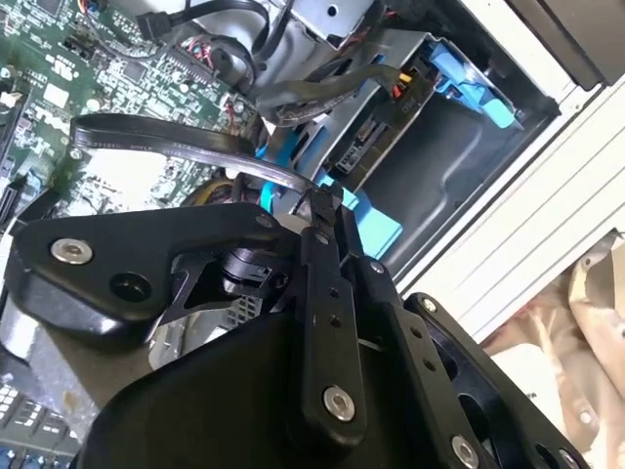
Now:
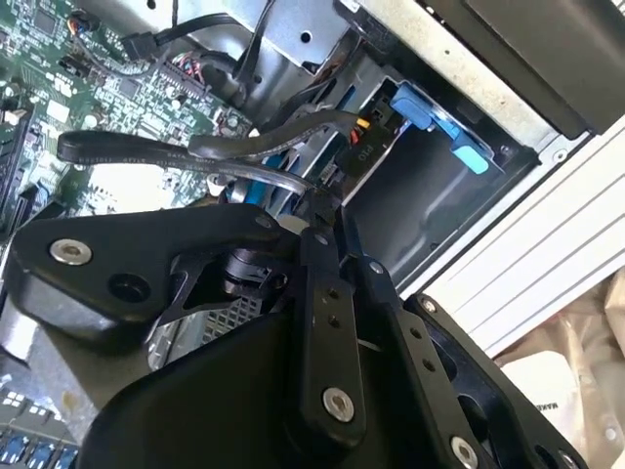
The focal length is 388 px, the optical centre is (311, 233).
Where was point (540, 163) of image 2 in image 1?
[560, 114]
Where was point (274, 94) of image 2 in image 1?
[279, 80]
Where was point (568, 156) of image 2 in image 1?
[584, 107]
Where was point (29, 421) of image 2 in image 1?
[16, 433]
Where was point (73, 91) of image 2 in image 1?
[74, 74]
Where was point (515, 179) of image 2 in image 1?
[536, 130]
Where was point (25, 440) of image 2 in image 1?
[11, 454]
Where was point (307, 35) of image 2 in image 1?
[333, 9]
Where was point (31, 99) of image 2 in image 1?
[27, 82]
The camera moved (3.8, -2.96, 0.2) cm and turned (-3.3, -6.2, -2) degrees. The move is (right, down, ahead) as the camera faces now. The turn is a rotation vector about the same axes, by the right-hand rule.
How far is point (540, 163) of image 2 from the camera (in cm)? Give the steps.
Same point in image 1: (560, 114)
Lens distortion: small
Corrected for the turn = (560, 114) rotated by (3.3, 6.2, 2) degrees = (635, 89)
Shift in x = 635 − 540 = 95 px
Pixels from centre = 635 − 311 = 324 px
Depth = (focal length × move right − pixels from centre × move ahead) ÷ shift = (388 × 3.8 − 324 × 0.2) ÷ 95 = (1474.4 − 64.8) ÷ 95 = 1409.6 ÷ 95 = 14.8 cm
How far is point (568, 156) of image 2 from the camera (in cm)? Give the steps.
Same point in image 1: (584, 107)
Lens distortion: small
Corrected for the turn = (584, 107) rotated by (3.3, 6.2, 2) degrees = (665, 81)
Shift in x = 665 − 568 = 97 px
Pixels from centre = 665 − 311 = 354 px
Depth = (focal length × move right − pixels from centre × move ahead) ÷ shift = (388 × 3.8 − 354 × 0.2) ÷ 97 = (1474.4 − 70.8) ÷ 97 = 1403.6 ÷ 97 = 14.5 cm
